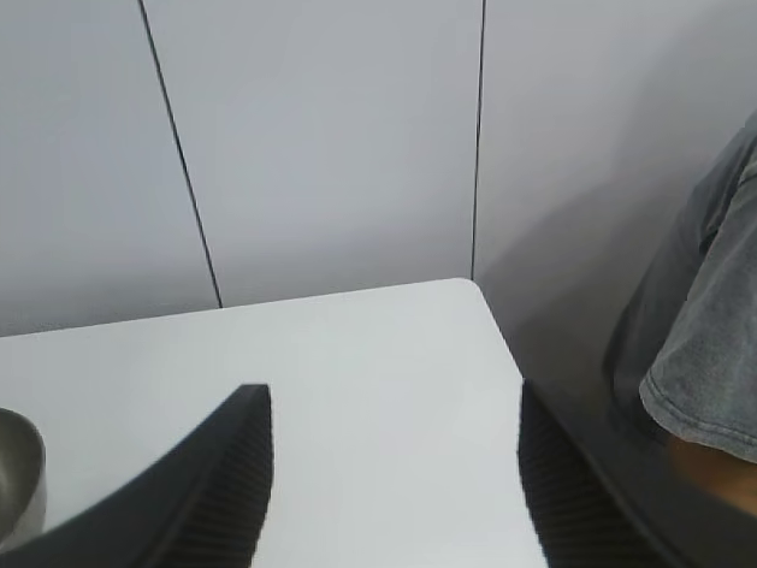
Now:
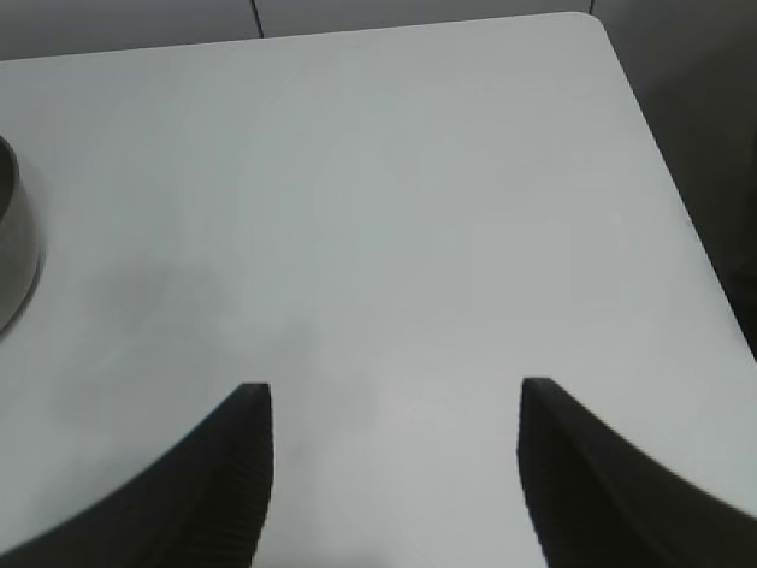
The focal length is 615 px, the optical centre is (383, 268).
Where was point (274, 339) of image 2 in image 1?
out of view
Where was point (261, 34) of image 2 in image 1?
[220, 305]
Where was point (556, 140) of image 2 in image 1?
[451, 380]
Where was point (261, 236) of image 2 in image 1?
hidden
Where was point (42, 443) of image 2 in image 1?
out of view
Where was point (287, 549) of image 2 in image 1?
out of view
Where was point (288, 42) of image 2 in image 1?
[244, 315]
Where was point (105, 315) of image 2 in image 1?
out of view
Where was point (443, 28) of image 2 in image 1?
[361, 295]
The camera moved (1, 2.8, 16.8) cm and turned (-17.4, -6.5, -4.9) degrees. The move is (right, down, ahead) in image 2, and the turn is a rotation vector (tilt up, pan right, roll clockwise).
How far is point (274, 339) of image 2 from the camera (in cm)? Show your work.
In image 1: out of view, so can't triangulate
Depth ≈ 36.8 cm
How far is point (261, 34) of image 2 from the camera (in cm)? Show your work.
In image 1: (220, 305)
Lens distortion: small
Corrected for the turn = (220, 305) rotated by (17.4, 6.5, 4.9) degrees = (295, 105)
Parallax in y = 105 - 34 = 71 px
Pixels from centre = 105 - 268 = -163 px
Depth = (focal length * move down - pixels from centre * move ahead) / parallax = (615 * 2.8 - (-163) * 16.8) / 71 = (1722 - (-2738.4)) / 71 = 4460.4 / 71 = 62.8 cm
